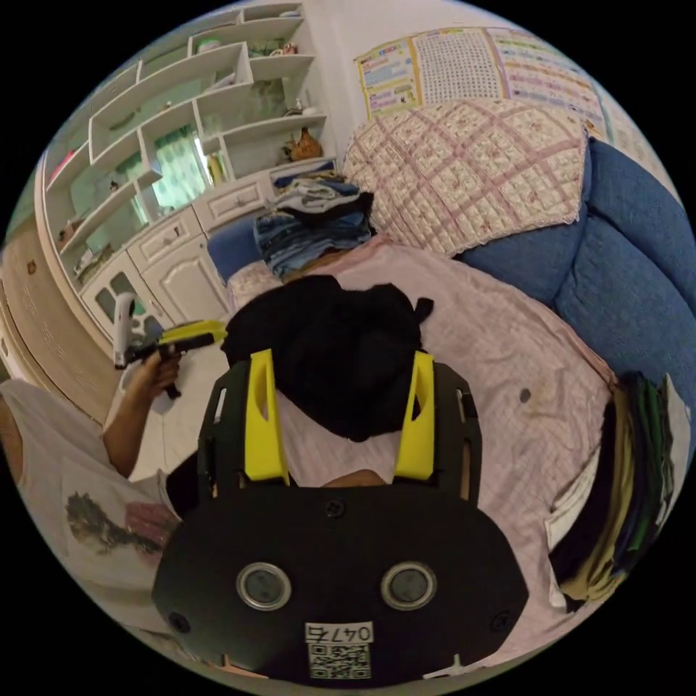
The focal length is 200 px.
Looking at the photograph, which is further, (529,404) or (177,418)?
(177,418)

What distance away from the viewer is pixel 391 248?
851 millimetres

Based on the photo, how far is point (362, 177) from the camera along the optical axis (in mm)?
850

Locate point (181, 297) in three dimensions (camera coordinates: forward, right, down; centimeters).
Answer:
(134.5, -144.5, -49.8)

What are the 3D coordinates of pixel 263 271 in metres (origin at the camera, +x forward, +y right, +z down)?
(1.005, -0.478, -0.463)

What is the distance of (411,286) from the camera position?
26.39 inches

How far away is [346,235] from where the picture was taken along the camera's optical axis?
88.4 centimetres

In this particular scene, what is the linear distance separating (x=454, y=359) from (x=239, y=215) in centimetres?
169.1

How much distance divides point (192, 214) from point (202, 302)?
768mm

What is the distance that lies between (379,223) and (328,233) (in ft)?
0.862

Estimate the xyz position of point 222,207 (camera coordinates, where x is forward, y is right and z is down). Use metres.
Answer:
(1.083, -0.944, -1.089)

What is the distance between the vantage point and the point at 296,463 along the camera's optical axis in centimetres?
38.9

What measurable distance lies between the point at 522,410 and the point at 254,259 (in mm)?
1446

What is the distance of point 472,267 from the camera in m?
0.629

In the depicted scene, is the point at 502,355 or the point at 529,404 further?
the point at 502,355

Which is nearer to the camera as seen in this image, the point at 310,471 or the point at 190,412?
the point at 310,471

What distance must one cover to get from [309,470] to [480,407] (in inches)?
15.25

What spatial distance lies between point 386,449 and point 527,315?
589 millimetres

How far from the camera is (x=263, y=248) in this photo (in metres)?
0.823

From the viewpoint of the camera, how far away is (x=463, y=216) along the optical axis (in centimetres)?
54.9

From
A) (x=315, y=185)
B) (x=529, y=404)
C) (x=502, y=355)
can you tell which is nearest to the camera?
(x=529, y=404)

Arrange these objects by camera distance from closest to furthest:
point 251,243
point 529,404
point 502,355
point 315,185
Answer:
point 529,404, point 502,355, point 315,185, point 251,243

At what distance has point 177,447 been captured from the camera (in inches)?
46.58
